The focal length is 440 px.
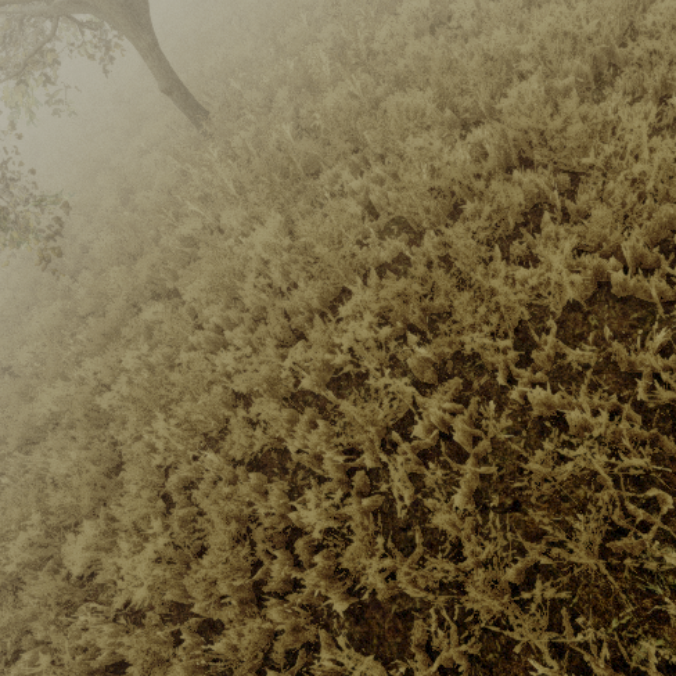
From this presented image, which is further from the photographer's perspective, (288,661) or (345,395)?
(345,395)

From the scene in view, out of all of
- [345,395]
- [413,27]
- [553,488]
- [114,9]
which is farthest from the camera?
[114,9]

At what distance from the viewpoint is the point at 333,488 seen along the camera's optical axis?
3815mm

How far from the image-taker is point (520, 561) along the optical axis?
2995mm

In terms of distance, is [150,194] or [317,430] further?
[150,194]

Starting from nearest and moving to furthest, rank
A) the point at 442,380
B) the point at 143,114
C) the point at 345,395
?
the point at 442,380
the point at 345,395
the point at 143,114

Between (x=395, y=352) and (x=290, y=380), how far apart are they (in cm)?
114

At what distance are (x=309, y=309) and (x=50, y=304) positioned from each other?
20.6 feet

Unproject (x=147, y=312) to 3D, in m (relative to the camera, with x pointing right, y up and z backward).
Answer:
(-2.81, 0.39, -6.36)

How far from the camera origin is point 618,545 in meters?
2.67

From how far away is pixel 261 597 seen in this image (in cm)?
400

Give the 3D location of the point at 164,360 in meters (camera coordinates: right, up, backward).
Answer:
(-2.39, -0.30, -5.97)

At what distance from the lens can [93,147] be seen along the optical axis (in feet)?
39.8

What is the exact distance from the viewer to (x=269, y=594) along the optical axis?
157 inches

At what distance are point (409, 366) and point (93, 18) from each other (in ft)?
30.1

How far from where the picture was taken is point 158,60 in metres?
7.20

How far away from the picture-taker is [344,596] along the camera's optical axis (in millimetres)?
3571

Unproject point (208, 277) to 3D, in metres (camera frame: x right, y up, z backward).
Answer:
(-1.78, 0.84, -5.95)

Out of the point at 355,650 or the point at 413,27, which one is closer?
the point at 355,650

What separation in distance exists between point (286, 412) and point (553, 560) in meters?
2.43

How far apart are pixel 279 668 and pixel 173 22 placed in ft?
59.4

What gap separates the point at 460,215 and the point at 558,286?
135 cm

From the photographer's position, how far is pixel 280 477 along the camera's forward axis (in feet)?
14.6
